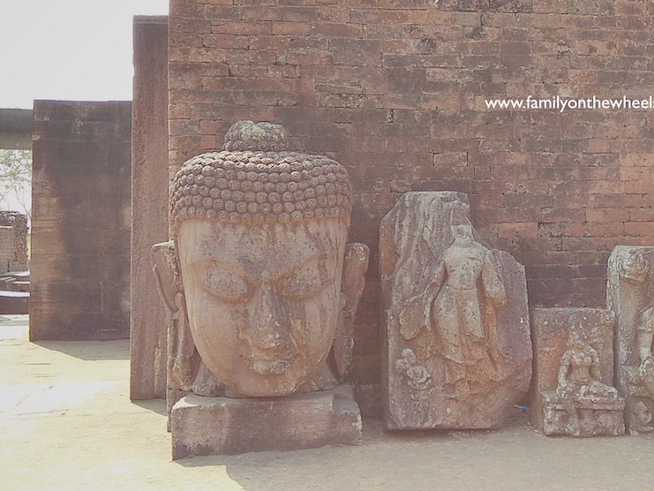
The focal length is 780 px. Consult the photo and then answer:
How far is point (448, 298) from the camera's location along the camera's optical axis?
478cm

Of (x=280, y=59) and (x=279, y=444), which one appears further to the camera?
(x=280, y=59)

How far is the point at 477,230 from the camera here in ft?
18.0

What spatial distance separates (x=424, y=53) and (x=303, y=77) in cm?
90

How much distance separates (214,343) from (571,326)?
2.20m

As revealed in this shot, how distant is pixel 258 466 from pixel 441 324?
1.36 metres

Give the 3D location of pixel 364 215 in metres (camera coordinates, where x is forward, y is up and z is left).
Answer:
(5.50, 0.22, -0.27)

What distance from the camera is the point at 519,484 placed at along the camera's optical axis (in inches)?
154

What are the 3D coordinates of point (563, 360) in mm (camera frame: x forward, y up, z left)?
(4822, -716, -1475)

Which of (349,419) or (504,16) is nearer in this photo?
(349,419)

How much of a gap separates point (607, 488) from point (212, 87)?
3485mm

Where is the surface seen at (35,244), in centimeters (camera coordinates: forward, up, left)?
(921, 3, 329)

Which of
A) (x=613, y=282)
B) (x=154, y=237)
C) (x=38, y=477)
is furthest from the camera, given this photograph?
(x=154, y=237)

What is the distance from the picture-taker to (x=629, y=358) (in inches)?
191

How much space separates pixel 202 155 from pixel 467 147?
6.37 feet

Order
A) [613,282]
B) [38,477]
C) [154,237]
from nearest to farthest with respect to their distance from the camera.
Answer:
[38,477] < [613,282] < [154,237]

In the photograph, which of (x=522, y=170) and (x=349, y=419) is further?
(x=522, y=170)

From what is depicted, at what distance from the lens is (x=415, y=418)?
483 cm

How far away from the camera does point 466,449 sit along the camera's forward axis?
15.0 ft

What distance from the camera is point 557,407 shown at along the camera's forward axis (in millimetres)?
4715

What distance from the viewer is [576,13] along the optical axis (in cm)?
557

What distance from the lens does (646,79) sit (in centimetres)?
560

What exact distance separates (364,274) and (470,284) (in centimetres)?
68
